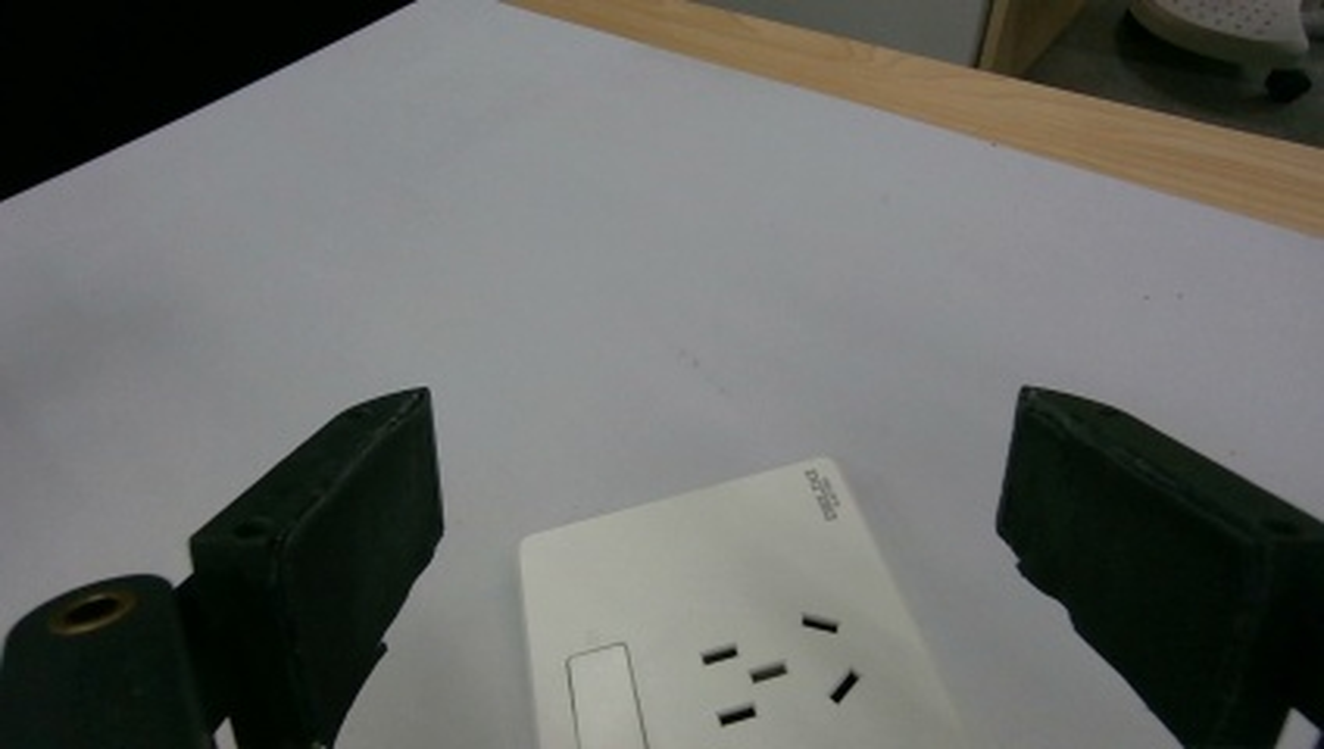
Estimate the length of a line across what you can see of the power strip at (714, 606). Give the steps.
Real size ≈ 8.6 cm
Edge pixels: (527, 613), (901, 601)
Size in the image = √((901 − 527)² + (613 − 601)²) = 374 px
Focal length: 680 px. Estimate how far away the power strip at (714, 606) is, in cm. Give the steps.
Depth = focal length × real size ÷ size in the image = 680 × 8.6 ÷ 374 = 15.6 cm
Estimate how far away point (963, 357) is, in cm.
22.3
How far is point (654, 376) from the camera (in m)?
0.23
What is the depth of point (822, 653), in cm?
14.5
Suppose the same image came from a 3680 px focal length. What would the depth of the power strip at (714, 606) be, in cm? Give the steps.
Depth = focal length × real size ÷ size in the image = 3680 × 8.6 ÷ 374 = 84.6 cm
